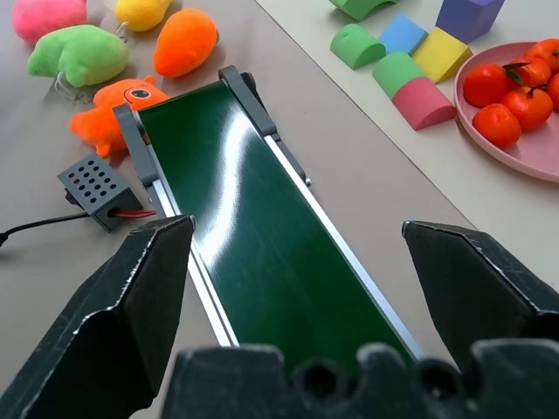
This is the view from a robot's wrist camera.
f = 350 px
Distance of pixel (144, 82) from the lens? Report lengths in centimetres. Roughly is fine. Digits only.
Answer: 34
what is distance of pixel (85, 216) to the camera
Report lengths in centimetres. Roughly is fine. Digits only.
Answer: 29
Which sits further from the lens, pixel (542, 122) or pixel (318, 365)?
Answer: pixel (542, 122)
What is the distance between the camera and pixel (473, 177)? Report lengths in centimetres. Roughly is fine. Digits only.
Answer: 31
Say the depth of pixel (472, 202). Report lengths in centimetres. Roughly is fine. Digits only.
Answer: 29
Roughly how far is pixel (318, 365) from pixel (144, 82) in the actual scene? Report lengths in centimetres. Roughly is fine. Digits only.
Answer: 36
